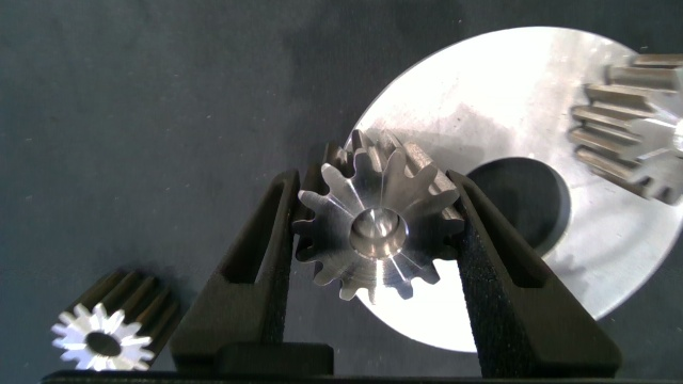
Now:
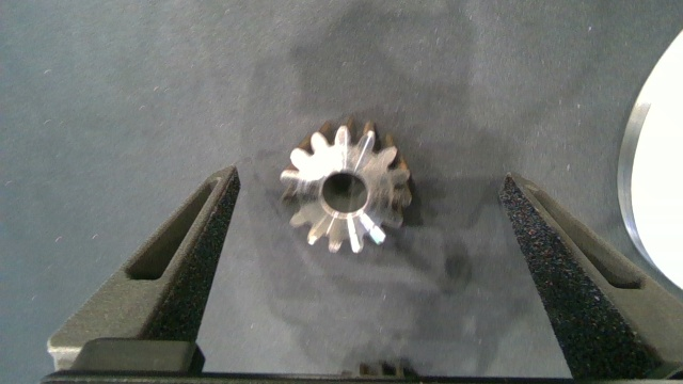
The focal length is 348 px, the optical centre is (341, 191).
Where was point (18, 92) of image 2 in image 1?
out of view
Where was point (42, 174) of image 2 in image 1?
out of view
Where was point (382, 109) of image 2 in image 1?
[142, 258]
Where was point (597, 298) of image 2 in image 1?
on the gripper
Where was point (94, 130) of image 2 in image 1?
out of view
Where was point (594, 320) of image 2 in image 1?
on the gripper
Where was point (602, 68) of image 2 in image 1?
hidden
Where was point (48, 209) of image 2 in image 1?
out of view
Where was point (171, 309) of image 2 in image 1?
on the gripper
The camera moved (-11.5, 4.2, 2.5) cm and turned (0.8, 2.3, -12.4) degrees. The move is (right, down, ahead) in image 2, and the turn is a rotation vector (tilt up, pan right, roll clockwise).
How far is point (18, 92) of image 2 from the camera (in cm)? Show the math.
In image 1: out of view, so can't triangulate
Estimated depth ≈ 13.3 cm
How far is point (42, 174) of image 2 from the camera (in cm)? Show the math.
In image 1: out of view, so can't triangulate
Estimated depth ≈ 14.4 cm
